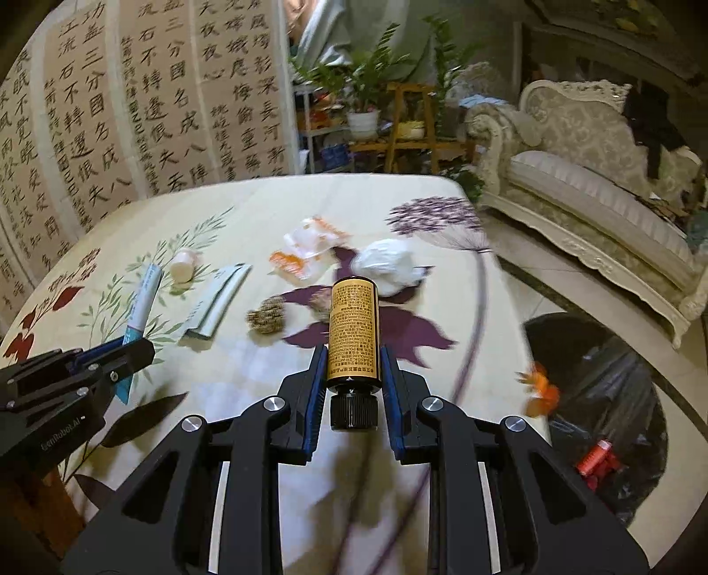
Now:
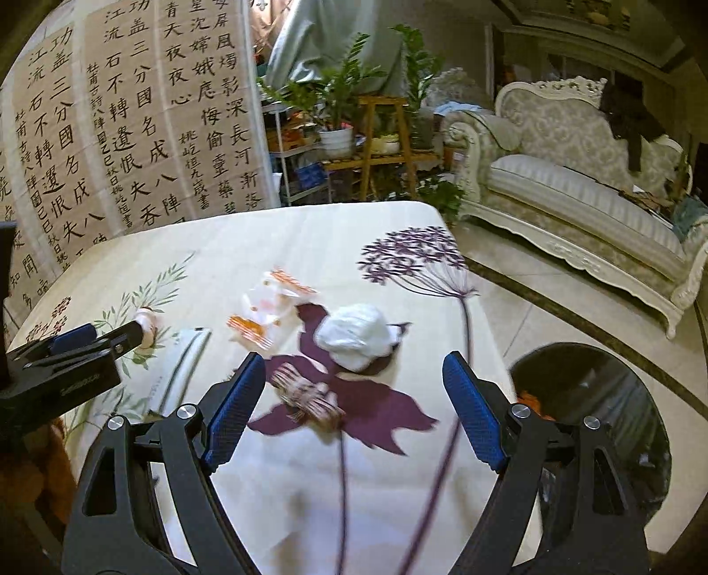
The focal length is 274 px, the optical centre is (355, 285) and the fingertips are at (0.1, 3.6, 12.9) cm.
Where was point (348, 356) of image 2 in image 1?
[380, 280]
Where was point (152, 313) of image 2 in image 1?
[193, 252]
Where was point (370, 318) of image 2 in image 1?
[401, 249]
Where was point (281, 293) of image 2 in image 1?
[319, 235]
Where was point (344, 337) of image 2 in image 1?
[380, 261]
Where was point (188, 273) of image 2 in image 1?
[227, 223]
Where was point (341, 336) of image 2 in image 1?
[377, 260]
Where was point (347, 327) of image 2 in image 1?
[381, 254]
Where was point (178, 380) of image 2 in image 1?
[219, 304]
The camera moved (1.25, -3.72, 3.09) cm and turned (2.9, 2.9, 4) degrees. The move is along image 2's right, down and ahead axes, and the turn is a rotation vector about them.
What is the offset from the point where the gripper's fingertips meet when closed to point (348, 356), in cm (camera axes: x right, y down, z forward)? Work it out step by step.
Same point in image 1: (380, 280)
Lens distortion: small
With the camera's turn undone = (380, 280) rotated by (-2.9, -2.9, -4) degrees = (366, 293)
Shift in y = 293 - 356 = -63 px
Pixels from centre = 293 - 285 = 8 px
Depth = (focal length × move down - pixels from centre × move ahead) / shift = (274 × (-3.72) - 8 × 3.09) / (-63) = (-1019.28 - 24.72) / (-63) = -1044 / (-63) = 16.6 cm
Right of the camera = (x - centre x) × depth / focal length = (348 - 355) × 16.6 / 274 = -0.4 cm
Down from the camera = (y - centre y) × depth / focal length = (356 - 285) × 16.6 / 274 = 4.3 cm
From the fingertips = (right, down, depth) - fingertips = (-0.4, 4.3, 16.6) - (0.1, 3.6, 12.9) = (-0.5, 0.7, 3.7) cm
Between the fingers? no
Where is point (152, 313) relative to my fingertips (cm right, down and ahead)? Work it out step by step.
Same point in image 1: (193, 252)
Lens distortion: too large to triangulate
Depth ≈ 21.1 cm
Right of the camera ≈ -19.6 cm
Down from the camera ≈ 2.7 cm
From the fingertips = (right, down, depth) - fingertips = (-19.6, 2.7, 21.1) - (0.1, 3.6, 12.9) = (-19.7, -0.9, 8.2) cm
Between the fingers? no
